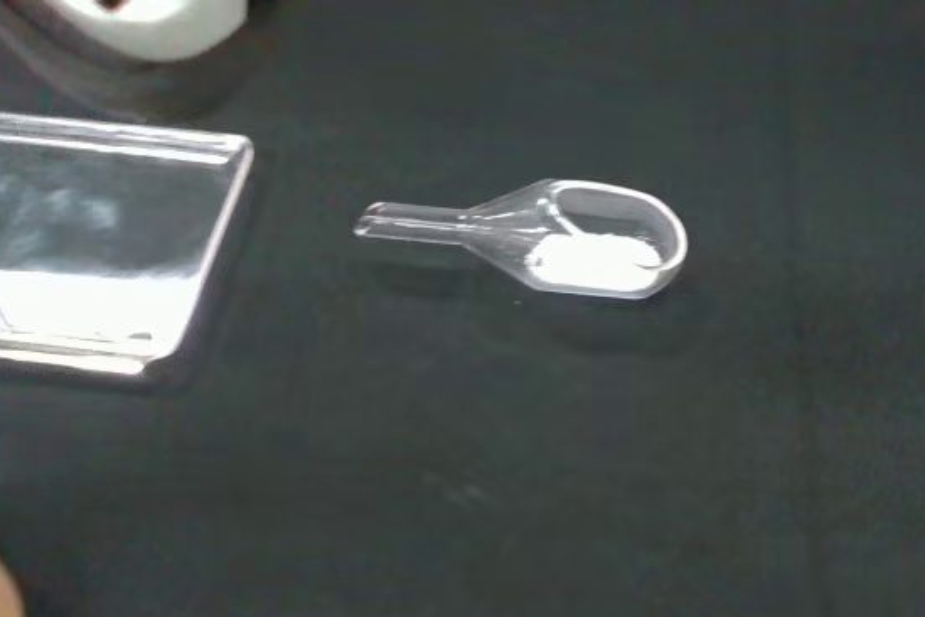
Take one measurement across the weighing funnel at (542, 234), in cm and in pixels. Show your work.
Actual size ≈ 11.1 cm
Endpoints: (360, 217), (686, 248)
Size in the image = √((686 − 360)² + (248 − 217)²) = 327 px
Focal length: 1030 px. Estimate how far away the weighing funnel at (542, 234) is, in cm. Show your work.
Distance from the camera = focal length × actual size ÷ size in the image = 1030 × 11.1 ÷ 327 = 35.0 cm
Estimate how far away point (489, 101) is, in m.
0.390
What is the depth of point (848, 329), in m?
0.330
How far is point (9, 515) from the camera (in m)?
0.293
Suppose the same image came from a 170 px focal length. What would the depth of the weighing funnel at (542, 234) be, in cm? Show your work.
Distance from the camera = focal length × actual size ÷ size in the image = 170 × 11.1 ÷ 327 = 5.8 cm
